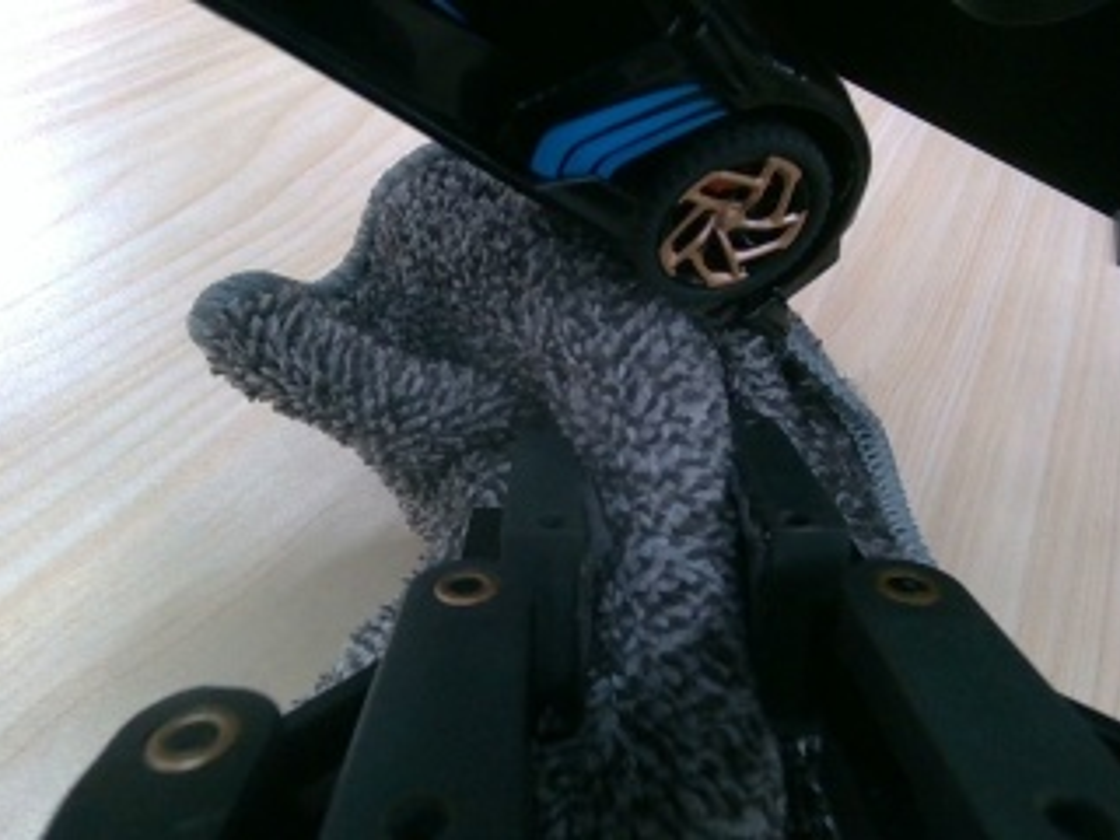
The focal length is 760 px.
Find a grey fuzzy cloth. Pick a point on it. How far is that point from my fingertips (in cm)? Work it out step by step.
Where the fingertips would meet: at (635, 470), depth ≈ 11.4 cm
Grey fuzzy cloth: at (481, 323), depth ≈ 9.9 cm
Ahead = object depth - fingertip depth = 9.9 - 11.4 = -1.5 cm
Right of the fingertips ≈ -2.1 cm
Down from the fingertips ≈ -2.0 cm
Total distance = √(ahead² + right² + down²) = √((-1.5)² + (-2.1)² + (-2.0)²) = 3.3 cm
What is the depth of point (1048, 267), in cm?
30.6
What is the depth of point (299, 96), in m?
0.255
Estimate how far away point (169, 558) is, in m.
0.153
